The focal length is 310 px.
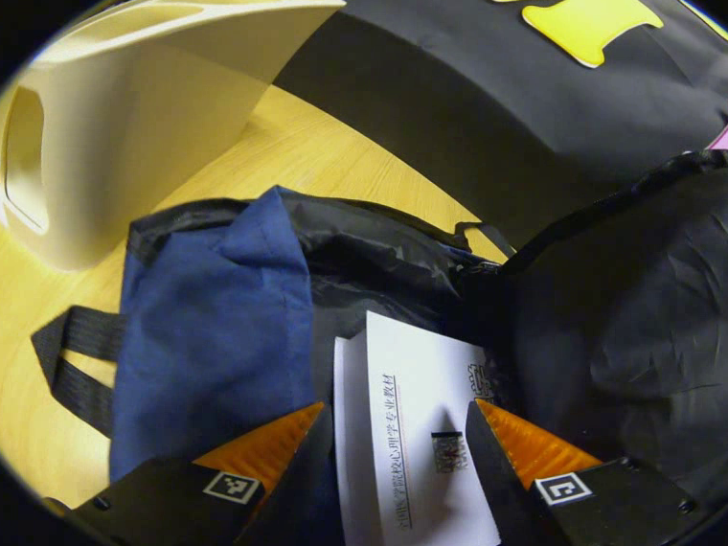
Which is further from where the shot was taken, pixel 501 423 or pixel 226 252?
pixel 226 252

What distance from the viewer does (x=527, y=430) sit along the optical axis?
0.095m

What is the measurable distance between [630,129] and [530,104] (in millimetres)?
174

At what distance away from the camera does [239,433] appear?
11.1 centimetres

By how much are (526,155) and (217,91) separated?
0.414 meters

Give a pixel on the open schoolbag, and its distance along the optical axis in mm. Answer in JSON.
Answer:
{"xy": [210, 340], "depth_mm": 126}

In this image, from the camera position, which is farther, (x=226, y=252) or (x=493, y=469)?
(x=226, y=252)

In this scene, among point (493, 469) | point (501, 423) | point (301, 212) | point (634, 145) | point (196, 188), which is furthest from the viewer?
point (634, 145)

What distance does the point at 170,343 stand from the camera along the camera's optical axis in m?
0.116

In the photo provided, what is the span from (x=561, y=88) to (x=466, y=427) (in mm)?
479

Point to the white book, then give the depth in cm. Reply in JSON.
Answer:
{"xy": [416, 455], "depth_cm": 12.3}

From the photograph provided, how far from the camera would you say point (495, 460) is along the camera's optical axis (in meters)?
0.084

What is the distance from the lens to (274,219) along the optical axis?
0.158 meters

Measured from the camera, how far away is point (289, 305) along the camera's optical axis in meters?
0.158

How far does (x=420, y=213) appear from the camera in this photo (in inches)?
15.68

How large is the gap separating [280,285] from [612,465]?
0.568 ft

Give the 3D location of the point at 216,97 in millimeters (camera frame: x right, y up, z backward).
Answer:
(-100, 128, -147)

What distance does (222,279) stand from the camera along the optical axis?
0.142 metres

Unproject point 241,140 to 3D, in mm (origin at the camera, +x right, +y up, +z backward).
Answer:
(-132, 158, -273)
